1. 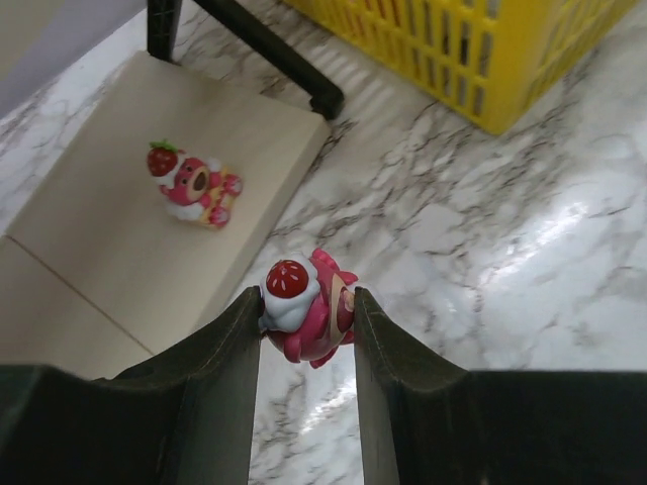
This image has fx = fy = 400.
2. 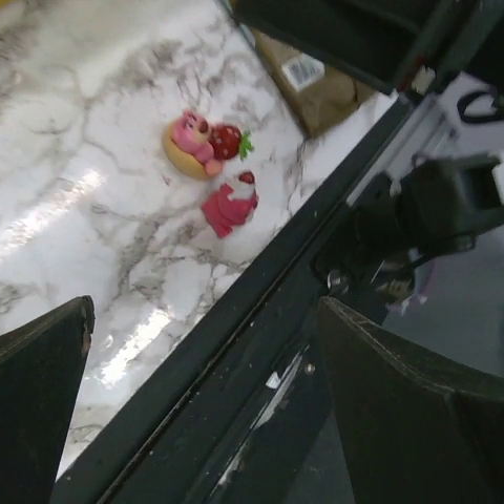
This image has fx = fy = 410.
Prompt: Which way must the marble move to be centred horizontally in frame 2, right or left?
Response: right

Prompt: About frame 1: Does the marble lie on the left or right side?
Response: right

